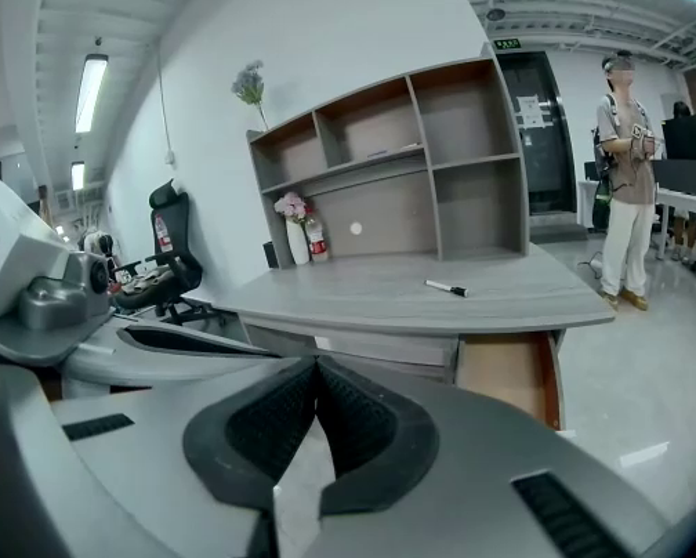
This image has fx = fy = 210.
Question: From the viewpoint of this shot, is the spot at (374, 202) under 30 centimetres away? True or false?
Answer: false

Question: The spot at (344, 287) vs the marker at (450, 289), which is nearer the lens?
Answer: the marker at (450, 289)

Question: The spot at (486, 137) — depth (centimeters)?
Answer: 52 centimetres

